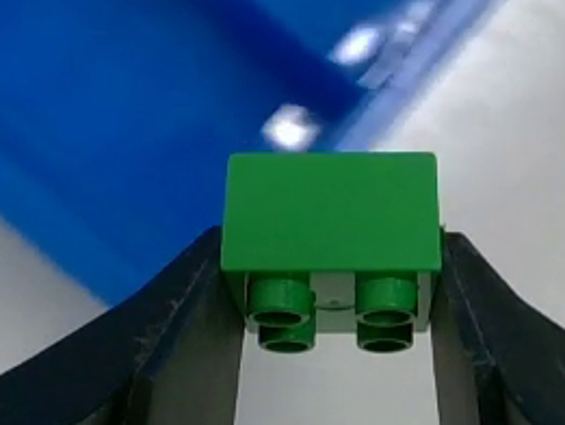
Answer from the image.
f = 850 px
(1) Give the depth of the surface at (98,328) relative to the camera. I need it in mm. Number only.
Solution: 103
(2) Give the depth of the surface at (321,66) relative to the camera. I need it in mm. Number only.
Solution: 262
(3) Give the depth of the surface at (364,293) relative to the camera. I need it in mm. Number only.
Solution: 123
(4) Give the depth of the surface at (159,144) relative to the camera. I need it in mm. Number only.
Solution: 308
(5) Give the depth of the surface at (107,207) relative to the camera. I need it in mm. Number only.
Solution: 307
(6) Give the depth of the surface at (31,83) relative to the camera. I need it in mm. Number only.
Solution: 308
(7) Give me the depth of the surface at (1,300). I need it in mm. Number only.
Solution: 309
